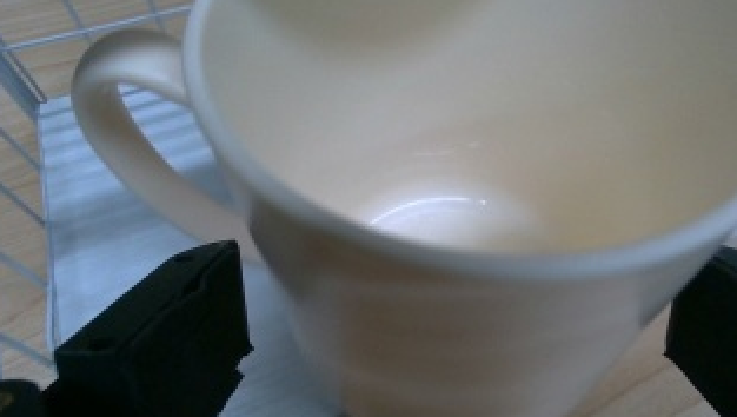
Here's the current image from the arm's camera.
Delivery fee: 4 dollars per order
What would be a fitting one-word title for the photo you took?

Mug

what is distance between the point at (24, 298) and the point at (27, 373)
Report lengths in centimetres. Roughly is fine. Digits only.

3

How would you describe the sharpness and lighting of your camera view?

Slightly blurry and dim

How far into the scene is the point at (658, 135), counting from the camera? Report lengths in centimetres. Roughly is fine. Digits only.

10

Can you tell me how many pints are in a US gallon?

Eight pints

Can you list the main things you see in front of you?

I see a pale mug with a handle, two black gripper fingers, a whitish sheet, white wire bars and a wood-look surface.

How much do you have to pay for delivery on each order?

The delivery fee is 4 dollars per order.

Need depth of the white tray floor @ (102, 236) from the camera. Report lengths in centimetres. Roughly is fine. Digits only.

17

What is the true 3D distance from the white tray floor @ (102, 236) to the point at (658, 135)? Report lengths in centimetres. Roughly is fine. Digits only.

16

